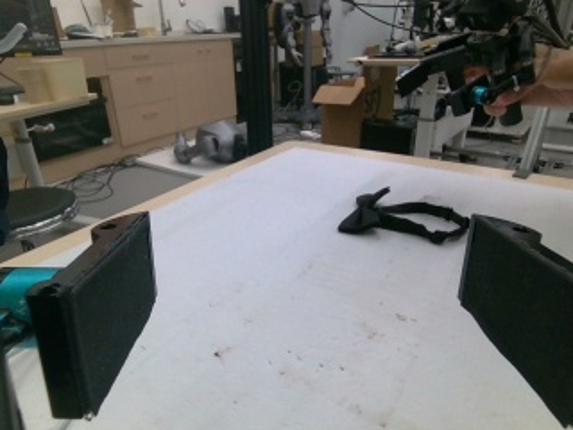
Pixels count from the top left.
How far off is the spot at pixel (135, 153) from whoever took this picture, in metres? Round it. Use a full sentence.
Measured from the camera, the spot at pixel (135, 153) is 2.98 metres away.
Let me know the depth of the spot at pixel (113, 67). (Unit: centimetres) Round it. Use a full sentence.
The camera sees the spot at pixel (113, 67) at a depth of 270 centimetres.
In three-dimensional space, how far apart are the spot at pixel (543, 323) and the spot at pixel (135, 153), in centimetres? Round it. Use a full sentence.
The segment joining the spot at pixel (543, 323) and the spot at pixel (135, 153) has a length of 320 centimetres.
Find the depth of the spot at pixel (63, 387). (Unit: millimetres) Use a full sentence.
Looking through the camera, the spot at pixel (63, 387) is about 62 millimetres away.
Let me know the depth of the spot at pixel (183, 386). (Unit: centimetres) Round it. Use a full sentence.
From where the picture was taken, the spot at pixel (183, 386) is about 25 centimetres away.
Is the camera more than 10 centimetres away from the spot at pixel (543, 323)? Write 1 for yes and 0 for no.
0
